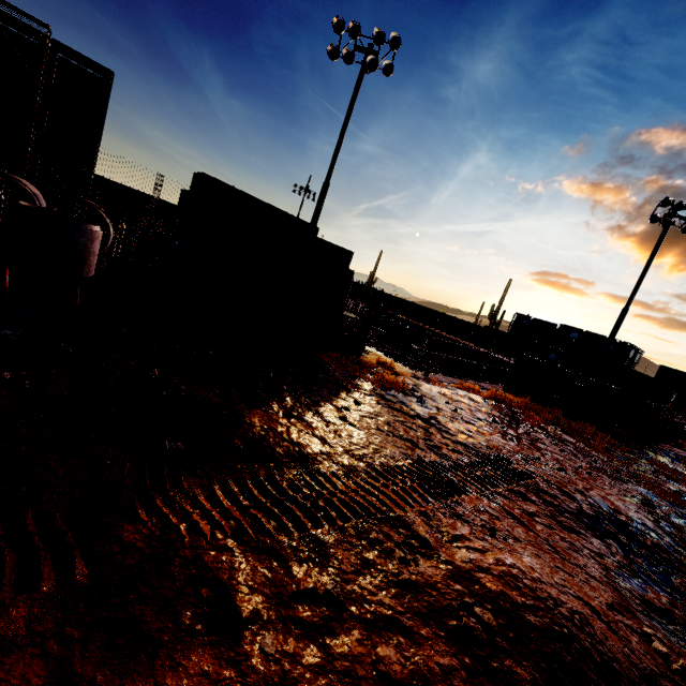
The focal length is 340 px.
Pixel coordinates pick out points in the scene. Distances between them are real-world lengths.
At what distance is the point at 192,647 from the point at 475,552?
7.91 ft

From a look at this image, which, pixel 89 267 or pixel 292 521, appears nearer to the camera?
pixel 292 521

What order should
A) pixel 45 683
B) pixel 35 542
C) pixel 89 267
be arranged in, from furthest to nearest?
1. pixel 89 267
2. pixel 35 542
3. pixel 45 683

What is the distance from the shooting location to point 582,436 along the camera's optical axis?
34.9 feet

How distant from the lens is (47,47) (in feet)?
85.5

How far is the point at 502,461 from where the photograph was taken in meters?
5.72

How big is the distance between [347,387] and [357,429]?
2.00 metres

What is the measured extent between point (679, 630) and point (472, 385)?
858 centimetres

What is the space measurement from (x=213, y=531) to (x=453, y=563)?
6.49 feet

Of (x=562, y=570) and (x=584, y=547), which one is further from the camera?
(x=584, y=547)

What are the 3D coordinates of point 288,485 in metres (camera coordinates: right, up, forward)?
(-0.52, -1.35, 3.27)

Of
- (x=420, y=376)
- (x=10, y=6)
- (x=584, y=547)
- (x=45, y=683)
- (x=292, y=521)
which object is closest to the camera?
(x=45, y=683)

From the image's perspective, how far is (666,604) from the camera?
3754 mm

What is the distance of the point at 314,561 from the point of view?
2.53m

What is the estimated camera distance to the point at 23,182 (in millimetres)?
9375

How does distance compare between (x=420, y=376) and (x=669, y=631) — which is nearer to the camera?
(x=669, y=631)

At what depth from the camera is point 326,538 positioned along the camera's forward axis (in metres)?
2.74

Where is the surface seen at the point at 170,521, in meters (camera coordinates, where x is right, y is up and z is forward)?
(-1.21, -1.26, 2.42)

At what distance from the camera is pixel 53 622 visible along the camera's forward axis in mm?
1716

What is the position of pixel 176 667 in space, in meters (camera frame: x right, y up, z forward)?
(-0.80, -1.56, 1.65)

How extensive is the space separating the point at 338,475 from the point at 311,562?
119 cm

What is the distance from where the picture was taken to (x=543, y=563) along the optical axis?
11.0 feet

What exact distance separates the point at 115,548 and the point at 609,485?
338 inches
